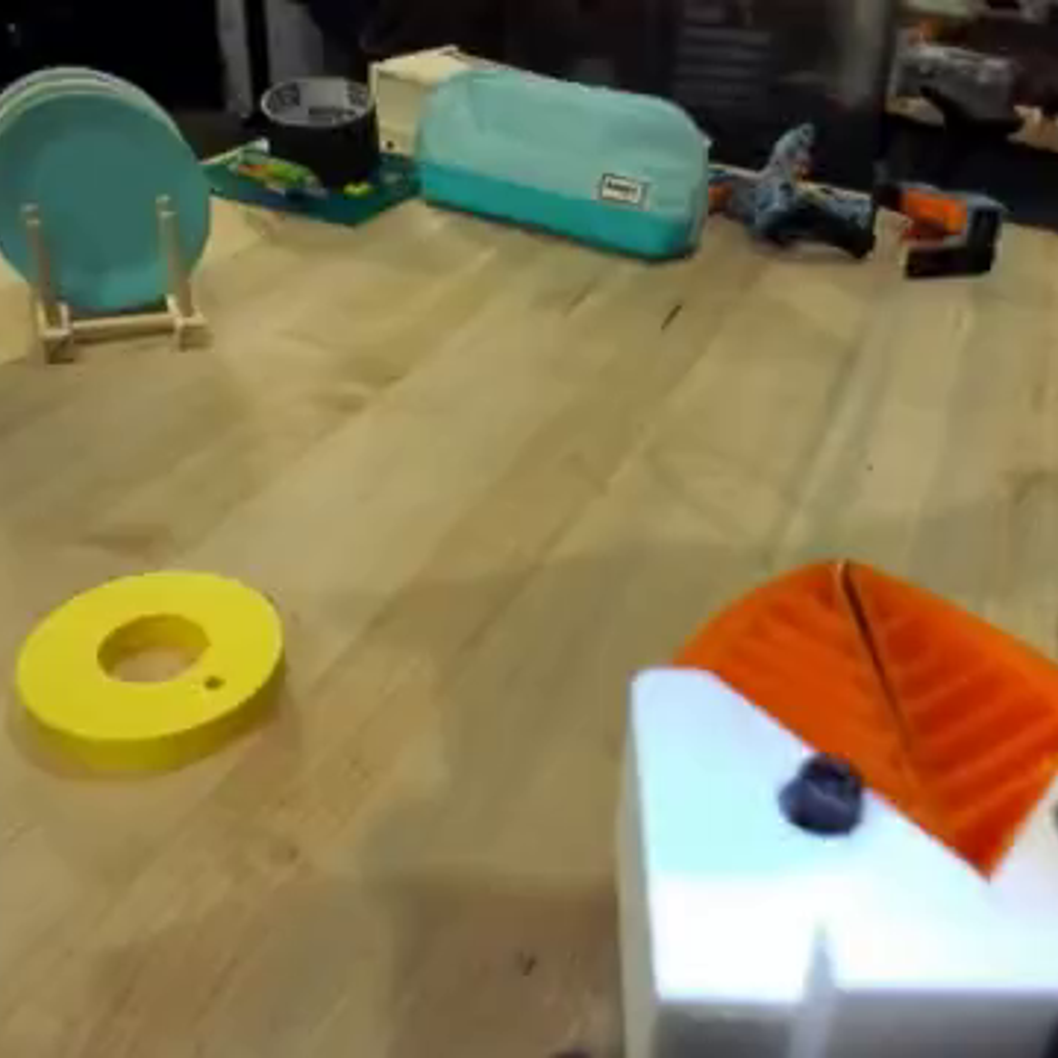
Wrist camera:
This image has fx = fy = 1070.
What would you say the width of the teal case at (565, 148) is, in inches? 4.3 in
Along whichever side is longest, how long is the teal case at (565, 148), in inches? 8.8 in
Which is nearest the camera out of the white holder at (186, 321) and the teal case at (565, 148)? the white holder
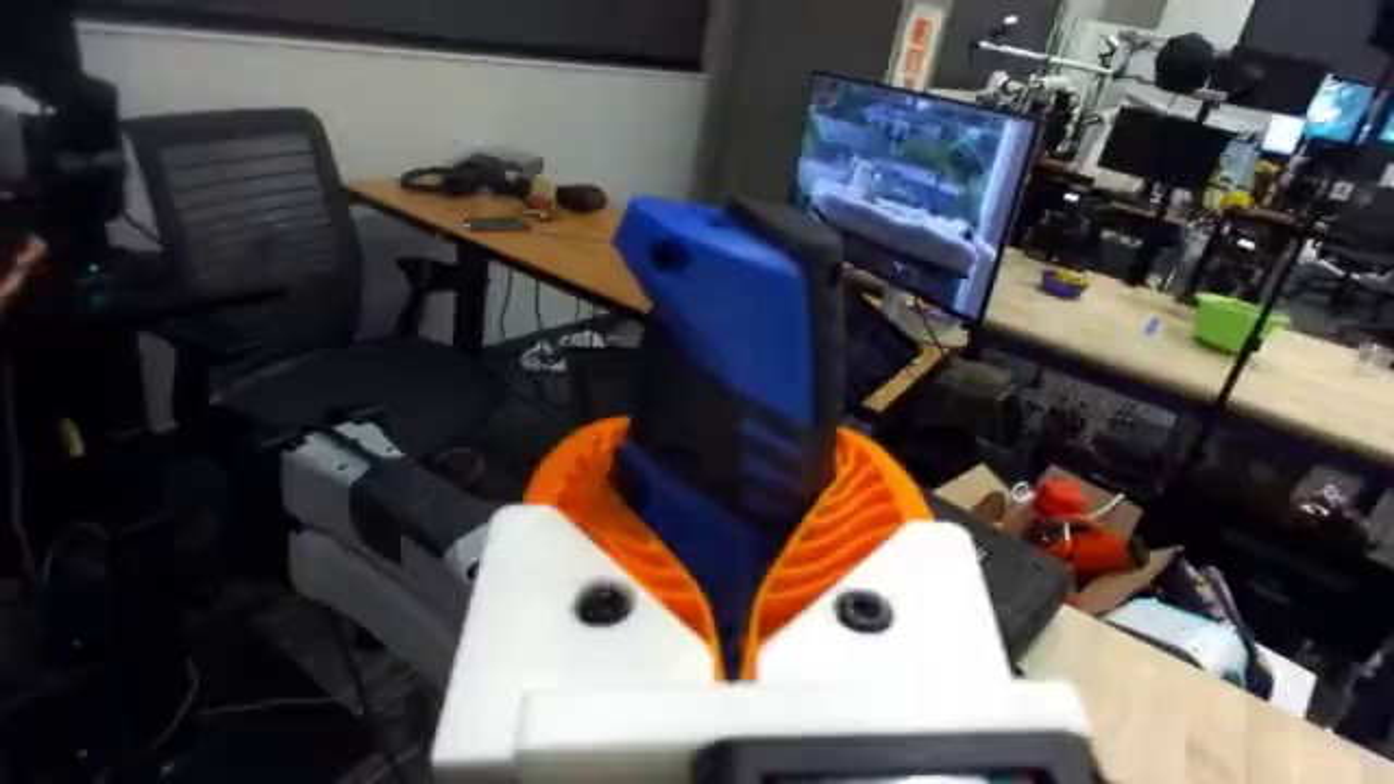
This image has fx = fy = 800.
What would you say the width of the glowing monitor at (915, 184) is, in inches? 12.4 in
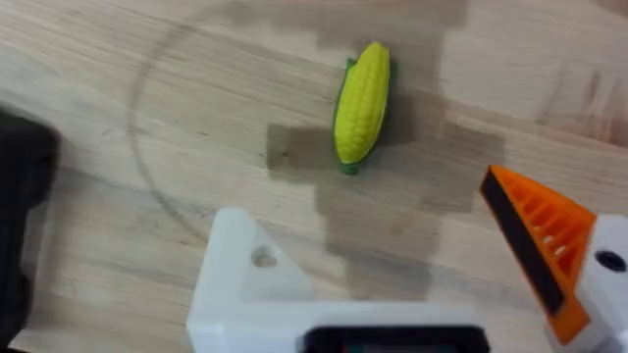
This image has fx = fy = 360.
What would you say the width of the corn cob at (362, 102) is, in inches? 1.4 in
